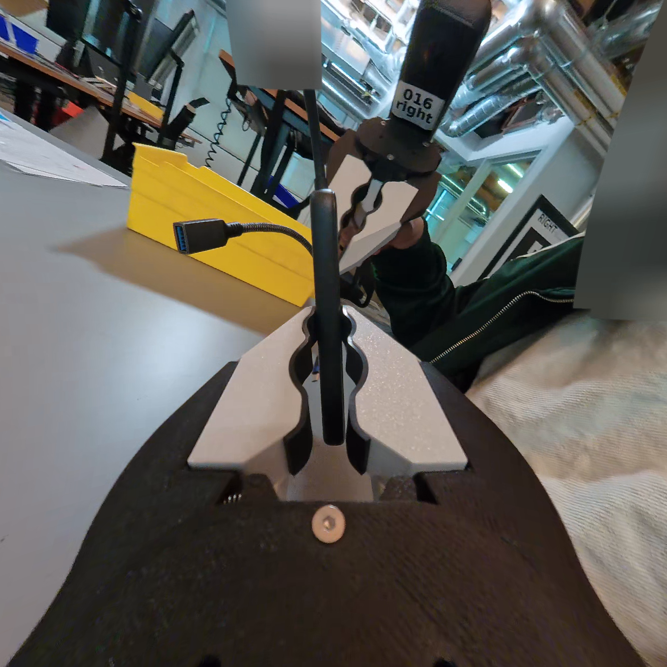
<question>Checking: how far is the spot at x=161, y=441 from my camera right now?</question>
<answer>The camera is 6.9 cm from the spot at x=161, y=441.</answer>
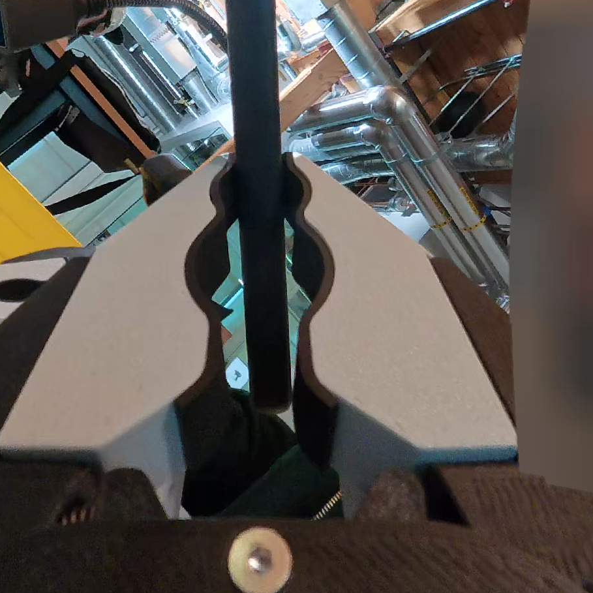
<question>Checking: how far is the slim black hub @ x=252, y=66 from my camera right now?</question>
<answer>The camera is 11.1 cm from the slim black hub @ x=252, y=66.</answer>
